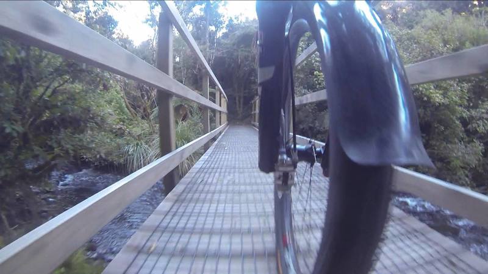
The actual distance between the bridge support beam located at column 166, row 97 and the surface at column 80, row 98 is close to 69 cm.
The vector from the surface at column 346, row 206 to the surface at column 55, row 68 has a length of 218 cm.
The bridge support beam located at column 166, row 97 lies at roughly 298 cm from the camera.
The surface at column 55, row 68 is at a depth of 298 cm.
